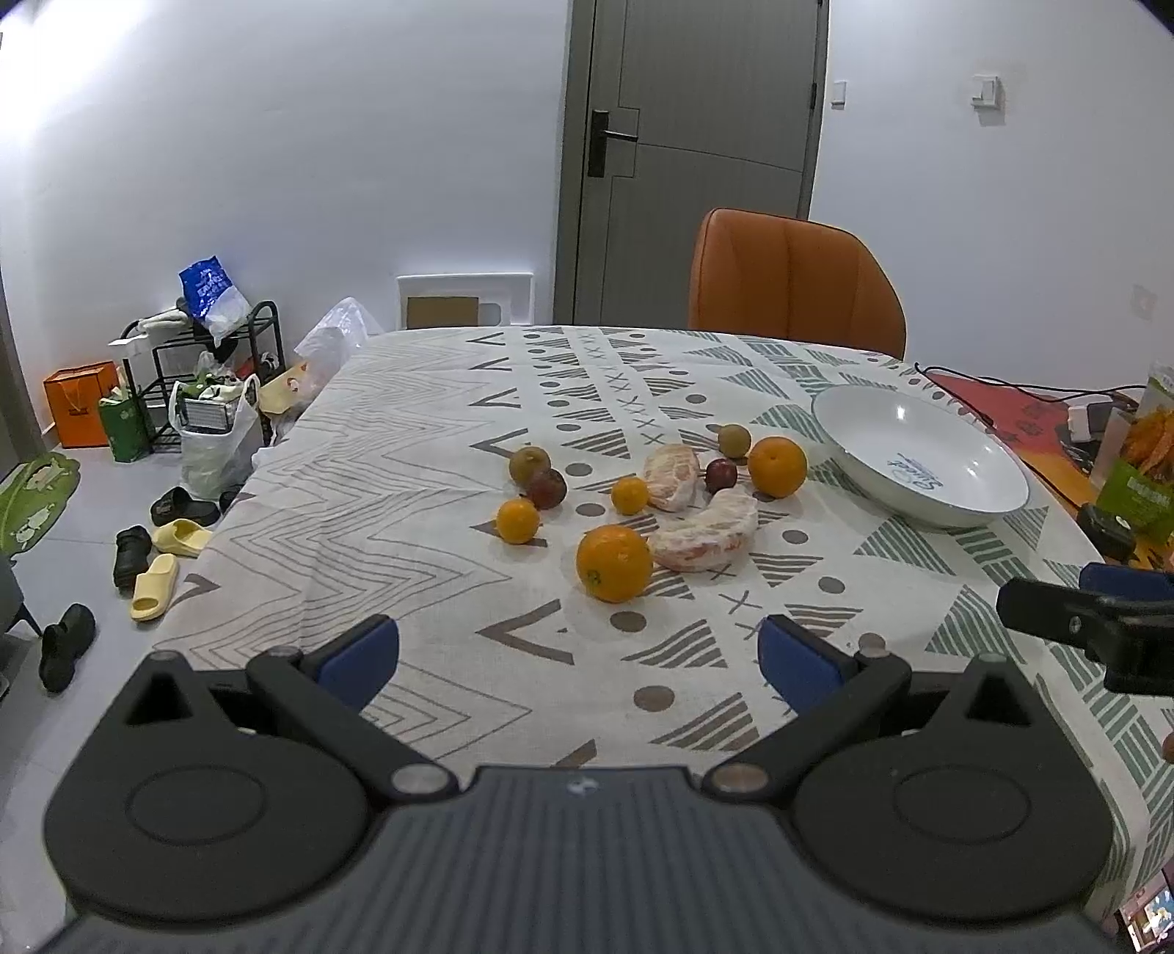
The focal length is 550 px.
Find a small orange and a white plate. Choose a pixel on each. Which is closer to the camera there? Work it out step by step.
Small orange: pixel (613, 561), depth ≈ 26.4 cm
White plate: pixel (910, 452), depth ≈ 43.8 cm
Depths: 26.4 < 43.8
Closer: small orange
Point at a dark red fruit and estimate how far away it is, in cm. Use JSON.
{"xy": [723, 472], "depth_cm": 36.2}
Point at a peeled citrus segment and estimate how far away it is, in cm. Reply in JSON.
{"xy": [703, 541], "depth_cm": 29.7}
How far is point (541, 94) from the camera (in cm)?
140.7
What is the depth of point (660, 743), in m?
0.207
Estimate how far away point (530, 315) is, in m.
1.807
